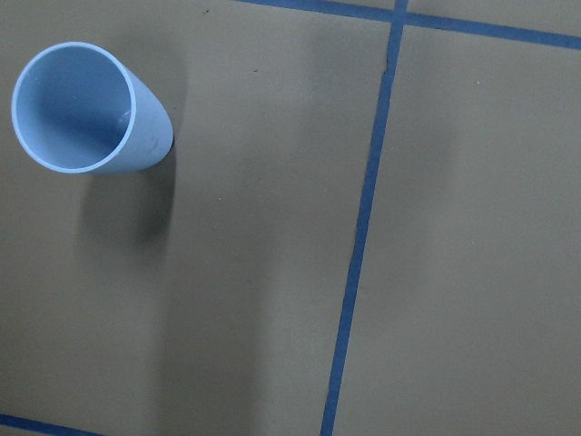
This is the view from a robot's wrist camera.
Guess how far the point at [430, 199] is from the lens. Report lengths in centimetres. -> Roughly 34 cm.
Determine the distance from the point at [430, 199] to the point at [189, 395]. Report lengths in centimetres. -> About 26 cm.
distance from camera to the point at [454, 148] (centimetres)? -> About 34 cm from the camera.
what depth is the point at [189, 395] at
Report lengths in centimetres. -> I'd say 36 cm.
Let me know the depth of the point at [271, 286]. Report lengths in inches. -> It's about 14 in away.
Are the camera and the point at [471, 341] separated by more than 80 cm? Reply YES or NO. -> NO.
